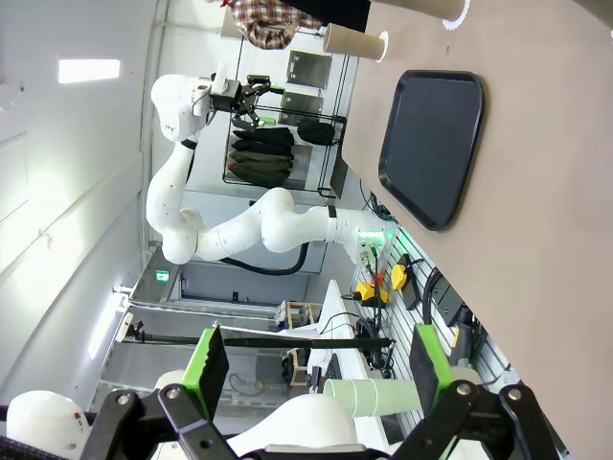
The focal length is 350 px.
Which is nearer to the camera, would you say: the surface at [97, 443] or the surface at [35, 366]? Of the surface at [97, 443] and the surface at [35, 366], nearest the camera position is the surface at [97, 443].
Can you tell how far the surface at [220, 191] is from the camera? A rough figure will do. Relative to the camera, the surface at [220, 191] sits at a depth of 4353mm.
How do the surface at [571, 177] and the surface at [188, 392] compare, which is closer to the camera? Between the surface at [571, 177] and the surface at [188, 392], the one that comes first in depth is the surface at [188, 392].
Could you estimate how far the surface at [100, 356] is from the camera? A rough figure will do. The estimated depth of the surface at [100, 356] from the camera is 2920mm.
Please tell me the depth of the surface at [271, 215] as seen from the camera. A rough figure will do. The z-distance from the camera to the surface at [271, 215] is 994mm.
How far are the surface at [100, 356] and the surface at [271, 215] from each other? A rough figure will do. The straight-line distance between the surface at [100, 356] and the surface at [271, 215] is 3054mm.
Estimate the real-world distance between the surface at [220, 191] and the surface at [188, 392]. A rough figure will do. The surface at [188, 392] lies at a distance from the surface at [220, 191] of about 4442mm.
